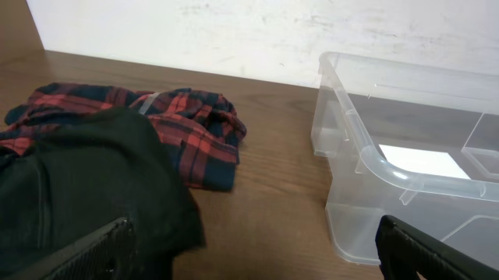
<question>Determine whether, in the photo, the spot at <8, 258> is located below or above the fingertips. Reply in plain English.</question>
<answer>In the photo, the spot at <8, 258> is below the fingertips.</answer>
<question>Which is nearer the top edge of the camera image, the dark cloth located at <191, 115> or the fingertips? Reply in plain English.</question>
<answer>The dark cloth located at <191, 115> is closer to the top edge than the fingertips.</answer>
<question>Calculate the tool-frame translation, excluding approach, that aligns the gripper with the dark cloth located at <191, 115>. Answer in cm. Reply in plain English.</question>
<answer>To line the gripper up with the dark cloth located at <191, 115> in its own frame, it should move 7.9 cm to the left and 4.5 cm down.</answer>
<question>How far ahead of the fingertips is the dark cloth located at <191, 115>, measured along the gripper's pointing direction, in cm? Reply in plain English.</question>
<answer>Along the tool axis, the dark cloth located at <191, 115> sits beyond the tool tip by 24.4 cm.</answer>
